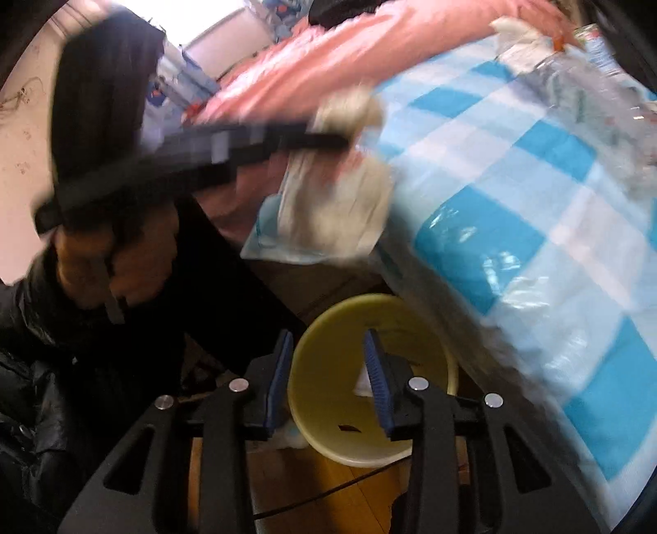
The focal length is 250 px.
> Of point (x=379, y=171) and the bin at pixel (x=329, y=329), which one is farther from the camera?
the bin at pixel (x=329, y=329)
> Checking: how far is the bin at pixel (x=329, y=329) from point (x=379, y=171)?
254 mm
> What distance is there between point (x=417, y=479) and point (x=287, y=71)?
396 mm
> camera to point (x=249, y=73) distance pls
815 mm
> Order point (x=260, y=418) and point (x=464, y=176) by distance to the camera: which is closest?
point (x=260, y=418)
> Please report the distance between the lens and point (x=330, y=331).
333 mm
